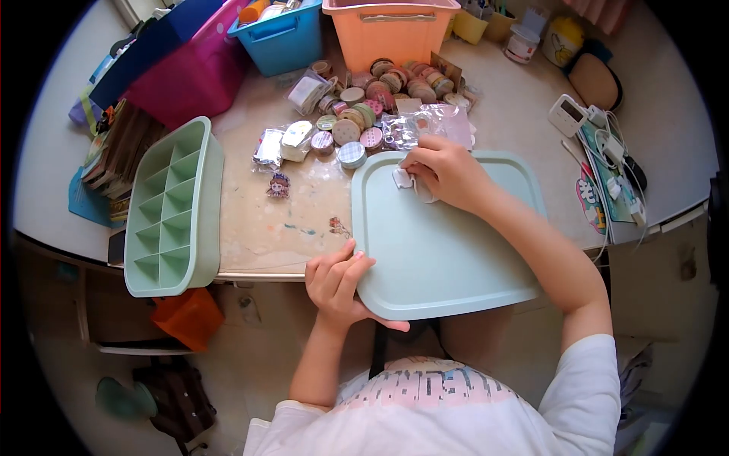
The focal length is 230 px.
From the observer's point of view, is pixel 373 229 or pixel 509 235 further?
pixel 373 229

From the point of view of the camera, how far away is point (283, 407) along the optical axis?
0.888ft

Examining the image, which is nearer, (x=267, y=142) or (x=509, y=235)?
(x=509, y=235)

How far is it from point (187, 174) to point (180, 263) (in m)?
0.158

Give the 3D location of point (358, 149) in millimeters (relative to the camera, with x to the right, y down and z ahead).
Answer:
(-18, -118, 325)

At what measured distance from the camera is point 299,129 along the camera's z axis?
0.322 m

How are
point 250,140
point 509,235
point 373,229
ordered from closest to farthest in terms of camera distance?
point 509,235, point 373,229, point 250,140

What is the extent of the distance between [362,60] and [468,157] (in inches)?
10.28

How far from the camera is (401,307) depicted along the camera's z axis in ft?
0.934

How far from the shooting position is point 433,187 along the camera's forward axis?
301 millimetres

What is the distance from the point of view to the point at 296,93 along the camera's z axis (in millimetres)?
334

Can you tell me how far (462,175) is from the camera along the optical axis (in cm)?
25.9

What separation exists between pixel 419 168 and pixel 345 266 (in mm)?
169

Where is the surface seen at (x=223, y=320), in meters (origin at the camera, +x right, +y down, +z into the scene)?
(-0.730, 0.442, 0.922)

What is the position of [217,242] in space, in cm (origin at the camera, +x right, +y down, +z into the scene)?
(-24.3, 1.9, 31.1)

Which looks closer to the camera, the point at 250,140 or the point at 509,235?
the point at 509,235

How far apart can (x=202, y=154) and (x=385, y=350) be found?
1.642 ft

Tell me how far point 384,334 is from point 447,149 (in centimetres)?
43.2

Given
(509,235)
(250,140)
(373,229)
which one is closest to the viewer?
(509,235)

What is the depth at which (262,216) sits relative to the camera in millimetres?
328

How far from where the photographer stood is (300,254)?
1.021ft

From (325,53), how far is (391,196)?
0.368m

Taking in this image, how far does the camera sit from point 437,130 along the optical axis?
0.327 m
